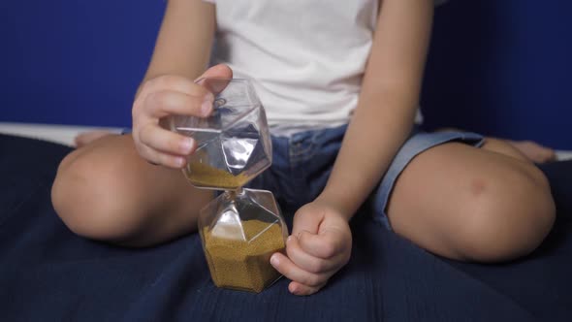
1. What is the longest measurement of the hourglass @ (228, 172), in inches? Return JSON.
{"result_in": 5.7}
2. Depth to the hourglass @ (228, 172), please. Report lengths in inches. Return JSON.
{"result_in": 23.6}
